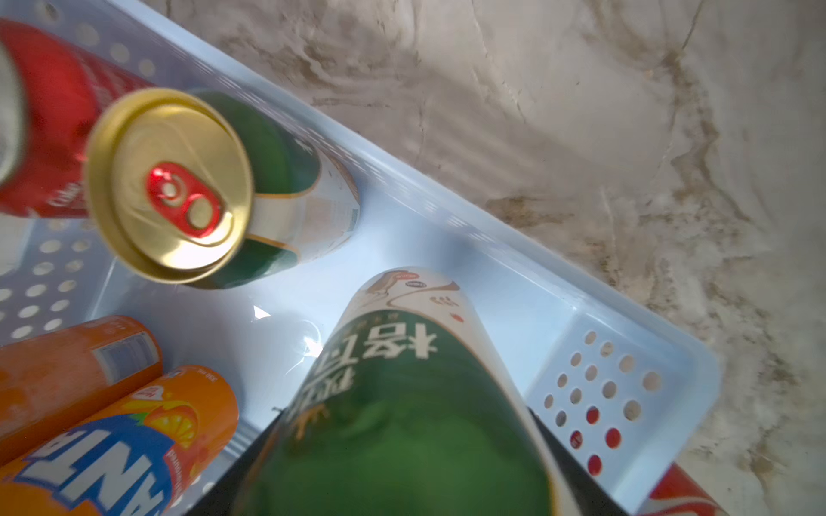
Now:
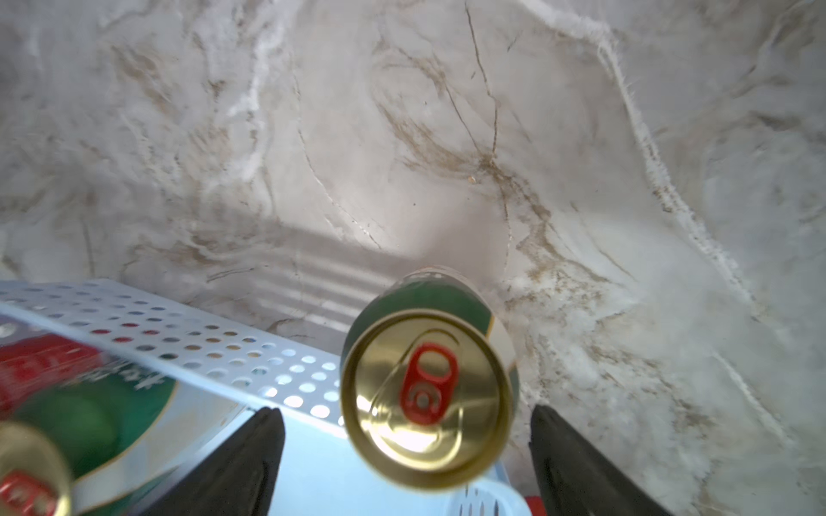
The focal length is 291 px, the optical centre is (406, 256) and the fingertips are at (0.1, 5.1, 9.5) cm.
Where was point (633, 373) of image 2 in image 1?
[740, 318]
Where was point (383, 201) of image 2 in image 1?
[544, 69]
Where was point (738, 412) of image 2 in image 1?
[821, 376]
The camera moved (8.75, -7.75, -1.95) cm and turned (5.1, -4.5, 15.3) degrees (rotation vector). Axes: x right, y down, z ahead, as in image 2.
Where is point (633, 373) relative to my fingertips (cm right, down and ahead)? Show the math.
Same point in image 1: (740, 318)
Lens distortion: small
Without the rotation = (740, 318) rotated by (-5.1, 4.5, -15.3) degrees = (811, 248)
Parallax in x = 811 - 633 = 178 px
Pixels from centre = 811 - 406 = 405 px
Depth = (focal length * move right - pixels from centre * move ahead) / parallax = (291 * 8.75 - 405 * (-1.95)) / 178 = (2546.25 - (-789.75)) / 178 = 3336 / 178 = 18.7 cm
Right of the camera ≈ 14.6 cm
Down from the camera ≈ 7.1 cm
From the fingertips = (right, down, depth) - fingertips = (14.6, 7.1, 18.7) - (0.1, 5.1, 9.5) = (14.5, 2.0, 9.2) cm
Would closing now pinch that exact spot? no
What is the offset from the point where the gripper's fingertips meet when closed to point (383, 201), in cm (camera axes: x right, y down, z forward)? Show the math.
Same point in image 1: (544, 69)
Lens distortion: small
Without the rotation = (544, 69) rotated by (-5.1, 4.5, -15.3) degrees = (513, 67)
Parallax in y = 67 - 201 = -134 px
Pixels from centre = 67 - 256 = -189 px
Depth = (focal length * move down - pixels from centre * move ahead) / parallax = (291 * (-7.75) - (-189) * (-1.95)) / (-134) = (-2255.25 - 368.55) / (-134) = -2623.8 / (-134) = 19.6 cm
Right of the camera ≈ -1.6 cm
Down from the camera ≈ -3.5 cm
From the fingertips = (right, down, depth) - fingertips = (-1.6, -3.5, 19.6) - (0.1, 5.1, 9.5) = (-1.7, -8.6, 10.1) cm
Would closing now pinch that exact spot? no
